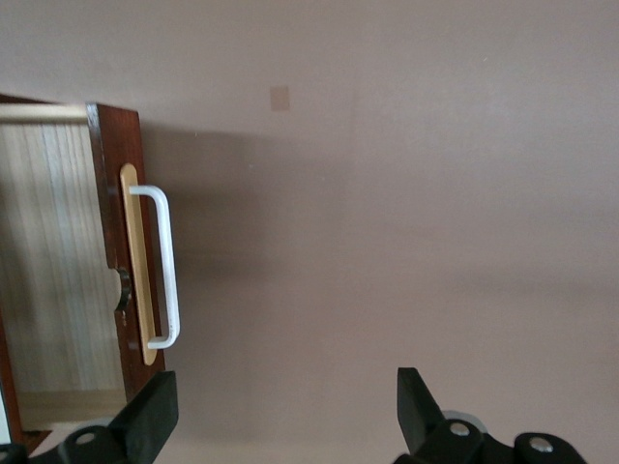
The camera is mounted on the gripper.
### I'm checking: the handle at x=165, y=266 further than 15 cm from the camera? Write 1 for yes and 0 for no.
1

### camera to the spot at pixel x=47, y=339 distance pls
approximately 43.7 cm

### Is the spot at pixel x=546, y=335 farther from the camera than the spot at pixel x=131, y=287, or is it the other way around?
the spot at pixel x=546, y=335

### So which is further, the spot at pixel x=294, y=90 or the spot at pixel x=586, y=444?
the spot at pixel x=586, y=444

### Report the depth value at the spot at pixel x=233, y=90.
approximately 47.1 cm

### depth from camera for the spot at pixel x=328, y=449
approximately 60.9 cm

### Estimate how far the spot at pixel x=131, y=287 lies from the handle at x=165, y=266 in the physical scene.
approximately 3.9 cm

